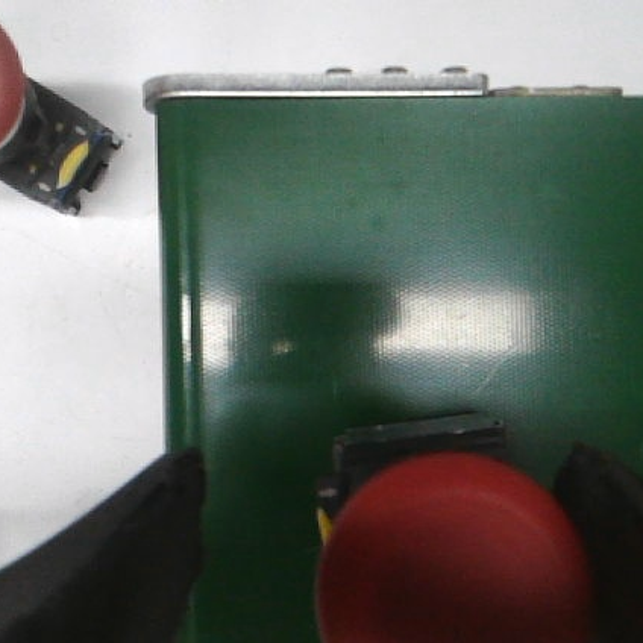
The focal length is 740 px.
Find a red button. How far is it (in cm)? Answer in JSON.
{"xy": [455, 583], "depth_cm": 10.1}
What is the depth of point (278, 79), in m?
0.172
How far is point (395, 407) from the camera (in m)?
0.176
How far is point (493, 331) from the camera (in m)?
0.177
